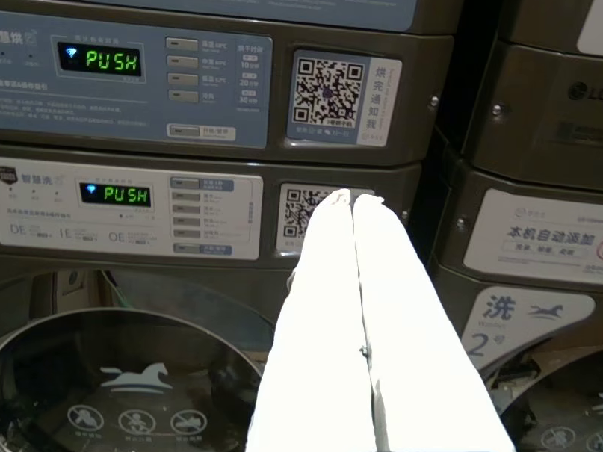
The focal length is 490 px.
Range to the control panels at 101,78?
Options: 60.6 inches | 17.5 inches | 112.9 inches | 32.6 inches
17.5 inches

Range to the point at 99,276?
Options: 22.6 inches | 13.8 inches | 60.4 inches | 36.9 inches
22.6 inches

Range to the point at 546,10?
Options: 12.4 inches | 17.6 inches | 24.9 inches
17.6 inches

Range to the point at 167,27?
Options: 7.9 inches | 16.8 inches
16.8 inches

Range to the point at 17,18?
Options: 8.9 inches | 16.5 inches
16.5 inches

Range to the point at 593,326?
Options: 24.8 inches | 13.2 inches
24.8 inches

